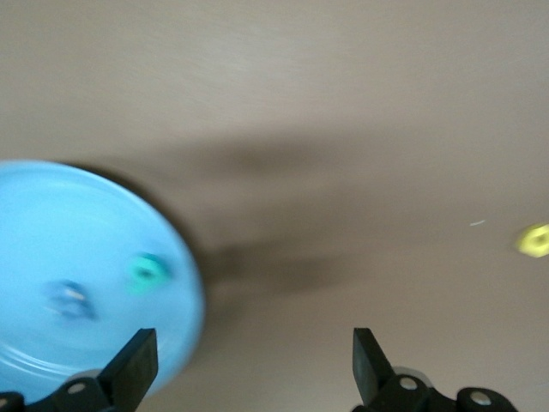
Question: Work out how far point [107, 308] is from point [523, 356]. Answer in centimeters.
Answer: 38.1 cm

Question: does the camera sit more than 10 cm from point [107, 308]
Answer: yes

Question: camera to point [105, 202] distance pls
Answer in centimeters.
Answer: 23.3 cm

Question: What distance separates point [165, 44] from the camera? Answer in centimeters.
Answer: 21.9 cm

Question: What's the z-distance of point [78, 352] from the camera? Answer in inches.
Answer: 10.4 in

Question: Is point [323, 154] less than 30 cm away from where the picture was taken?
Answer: yes

